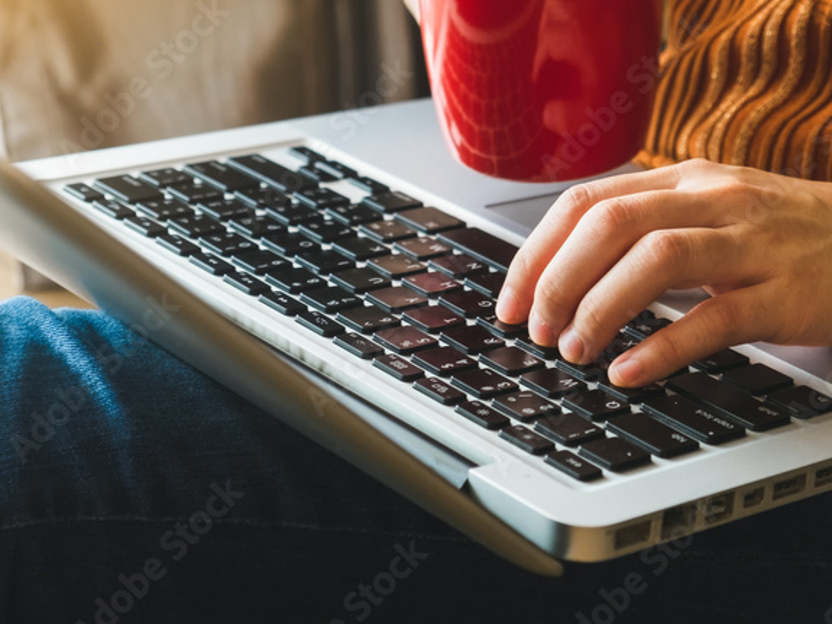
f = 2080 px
Prompt: How long is the laptop keyboard at pixel (436, 310) (centimeters)? Digits only.
Response: 24.4

Prompt: need distance the red coffee mug at pixel (543, 28) to the laptop keyboard at pixel (436, 310)
Give it in centimeters. Digits only.
Response: 10.1

